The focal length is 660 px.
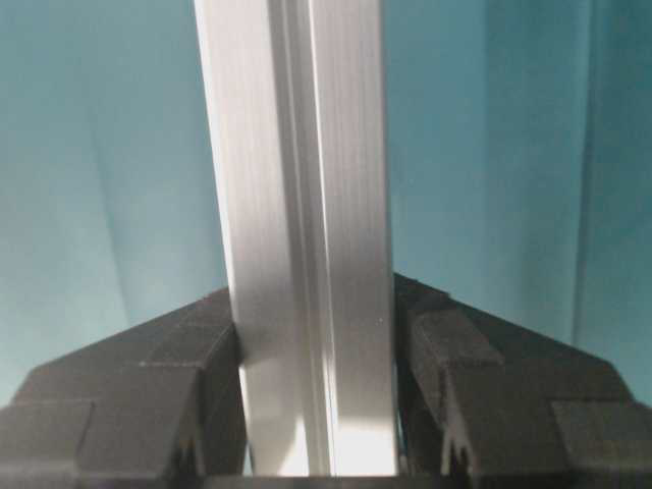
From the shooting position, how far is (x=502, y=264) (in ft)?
1.54

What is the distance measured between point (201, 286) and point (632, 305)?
307mm

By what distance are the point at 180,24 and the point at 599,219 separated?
30.2 centimetres

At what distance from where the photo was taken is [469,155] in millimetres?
443

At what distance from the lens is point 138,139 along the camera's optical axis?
0.43 meters

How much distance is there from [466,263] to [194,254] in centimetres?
19.2

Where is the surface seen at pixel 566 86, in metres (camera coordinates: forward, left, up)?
(0.421, -0.156, 0.107)

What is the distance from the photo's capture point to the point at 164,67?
415mm

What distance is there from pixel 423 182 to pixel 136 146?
19.3cm

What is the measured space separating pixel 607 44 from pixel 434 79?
0.11 metres

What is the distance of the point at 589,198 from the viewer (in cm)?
44.6

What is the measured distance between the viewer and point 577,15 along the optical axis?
1.331 ft

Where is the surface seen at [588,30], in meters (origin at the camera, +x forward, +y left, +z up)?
(0.408, -0.164, 0.138)

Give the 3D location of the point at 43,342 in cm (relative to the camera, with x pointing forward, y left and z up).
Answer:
(49.3, 20.7, -6.6)

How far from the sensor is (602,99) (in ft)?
1.38

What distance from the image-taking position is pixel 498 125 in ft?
1.43

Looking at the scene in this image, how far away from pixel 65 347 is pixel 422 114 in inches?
12.17

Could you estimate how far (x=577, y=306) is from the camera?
0.48 meters
